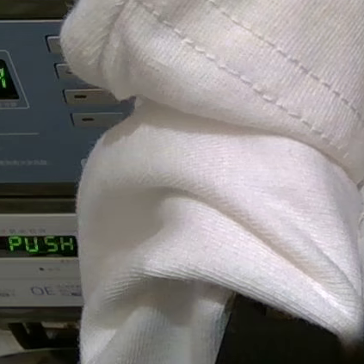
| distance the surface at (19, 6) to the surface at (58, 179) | 11 centimeters |
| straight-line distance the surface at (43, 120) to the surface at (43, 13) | 6 centimeters |
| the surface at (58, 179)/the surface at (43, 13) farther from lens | the surface at (58, 179) |
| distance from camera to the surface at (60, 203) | 35 centimeters |
